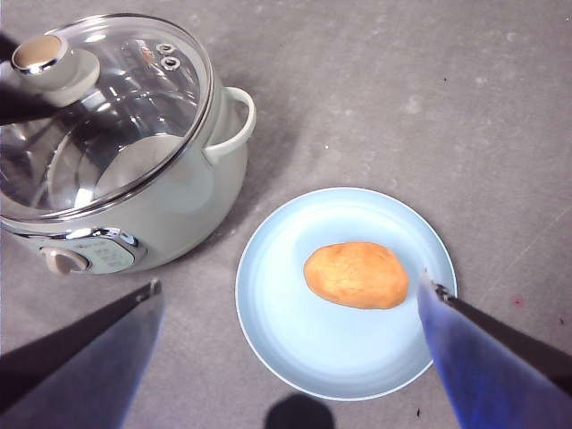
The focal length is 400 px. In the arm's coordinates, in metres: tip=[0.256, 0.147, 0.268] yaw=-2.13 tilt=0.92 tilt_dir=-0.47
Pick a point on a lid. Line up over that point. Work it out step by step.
Lid: pixel (123, 124)
Spot straight below the gripper: (322, 392)
Error right in the picture: about -0.220 m
Error up in the picture: about 0.284 m
Picture right, in the arm's axes = (cos(yaw), sin(yaw)) = (cos(-2.13), sin(-2.13)) = (-0.531, -0.848)
Picture up, in the arm's axes = (-sin(yaw), cos(yaw)) = (0.848, -0.531)
Move = error right * picture right + error up * picture up = -0.220 * (-0.531, -0.848) + 0.284 * (0.848, -0.531) = (0.358, 0.036) m
Target = tip + move = (0.256, 0.147) + (0.358, 0.036) = (0.614, 0.183) m
Length of the move = sqrt(0.358^2 + 0.036^2) = 0.360 m
Already lined up (within 0.02 m)? 0.360 >= 0.02, so no
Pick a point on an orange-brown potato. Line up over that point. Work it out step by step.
Orange-brown potato: pixel (358, 274)
Spot straight below the gripper: (322, 392)
Error right in the picture: about 0.034 m
Error up in the picture: about 0.083 m
Picture right, in the arm's axes = (cos(yaw), sin(yaw)) = (cos(-2.13), sin(-2.13)) = (-0.531, -0.848)
Picture up, in the arm's axes = (-sin(yaw), cos(yaw)) = (0.848, -0.531)
Move = error right * picture right + error up * picture up = 0.034 * (-0.531, -0.848) + 0.083 * (0.848, -0.531) = (0.052, -0.073) m
Target = tip + move = (0.256, 0.147) + (0.052, -0.073) = (0.308, 0.074) m
Length of the move = sqrt(0.052^2 + (-0.073)^2) = 0.090 m
Already lined up (within 0.02 m)? 0.090 >= 0.02, so no
